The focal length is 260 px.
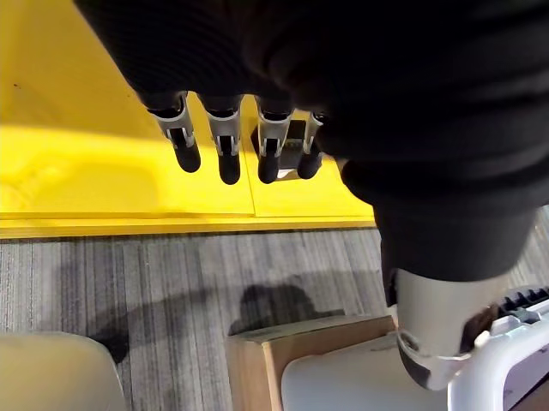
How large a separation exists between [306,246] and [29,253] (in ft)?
1.923

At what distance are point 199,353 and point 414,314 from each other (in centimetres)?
53.5

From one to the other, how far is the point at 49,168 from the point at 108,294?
26.3cm

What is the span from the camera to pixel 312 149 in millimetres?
157

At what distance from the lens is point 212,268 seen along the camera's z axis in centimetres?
59.2

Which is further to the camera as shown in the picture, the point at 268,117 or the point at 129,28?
the point at 268,117

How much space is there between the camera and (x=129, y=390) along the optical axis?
46.1 centimetres

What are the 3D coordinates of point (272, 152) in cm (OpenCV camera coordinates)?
(-0.6, -4.3, 17.7)

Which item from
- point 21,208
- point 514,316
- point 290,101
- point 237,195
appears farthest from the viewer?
point 237,195

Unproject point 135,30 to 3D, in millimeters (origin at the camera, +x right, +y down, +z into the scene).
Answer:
(-36, -46, 64)

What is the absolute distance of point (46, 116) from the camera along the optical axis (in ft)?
1.179

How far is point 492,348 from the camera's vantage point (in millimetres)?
161

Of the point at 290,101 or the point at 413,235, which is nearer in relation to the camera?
the point at 413,235

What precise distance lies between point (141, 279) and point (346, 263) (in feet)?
1.745

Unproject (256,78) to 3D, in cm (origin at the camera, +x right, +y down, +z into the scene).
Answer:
(-0.8, -4.4, 8.2)

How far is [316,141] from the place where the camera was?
0.236 ft

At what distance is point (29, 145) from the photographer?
1.115ft

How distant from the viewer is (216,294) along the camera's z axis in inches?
22.71

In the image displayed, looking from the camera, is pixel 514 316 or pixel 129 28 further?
pixel 514 316

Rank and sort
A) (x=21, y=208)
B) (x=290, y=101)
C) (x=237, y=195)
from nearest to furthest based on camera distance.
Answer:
(x=290, y=101), (x=21, y=208), (x=237, y=195)

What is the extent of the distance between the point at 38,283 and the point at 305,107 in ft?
1.982

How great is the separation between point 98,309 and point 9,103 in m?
0.357

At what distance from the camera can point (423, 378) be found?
0.134 metres
